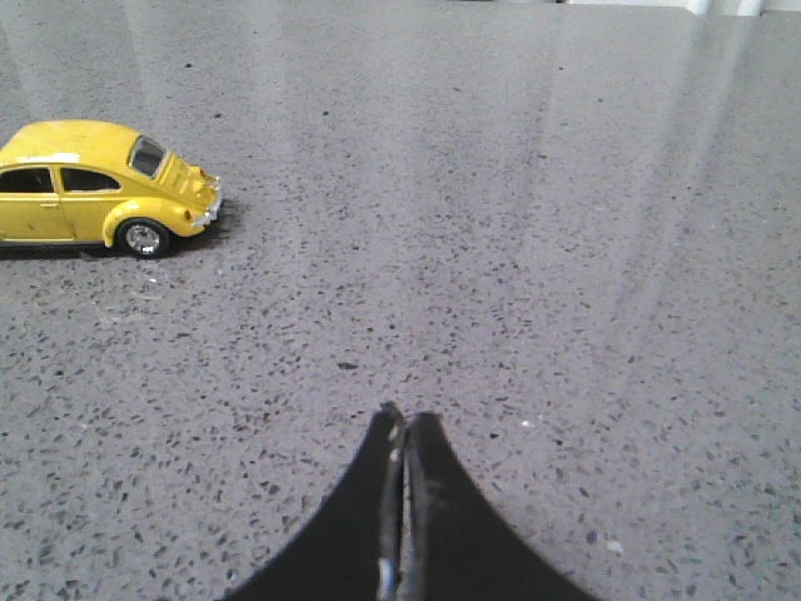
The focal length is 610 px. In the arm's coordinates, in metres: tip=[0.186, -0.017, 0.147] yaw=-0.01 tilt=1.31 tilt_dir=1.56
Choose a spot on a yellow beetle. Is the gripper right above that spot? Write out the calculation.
Yellow beetle: at (79, 180)
Where the gripper would land: (408, 570)
Gap right in the image ≈ -0.115 m
Gap up in the image ≈ 0.128 m
Image right, in the arm's axes = (cos(yaw), sin(yaw)) = (cos(-0.01), sin(-0.01)) = (1.000, -0.010)
Image up, in the arm's axes = (-sin(yaw), cos(yaw)) = (0.010, 1.000)
Move = gap right · image right + gap up · image up = -0.115 · (1.000, -0.010) + 0.128 · (0.010, 1.000) = (-0.114, 0.129) m
Goal = tip + move = (0.186, -0.017) + (-0.114, 0.129) = (0.072, 0.112) m
Length of the move = √((-0.114)² + 0.129²) = 0.172 m
Lined up (within 0.02 m)? 0.172 ≥ 0.02, so no
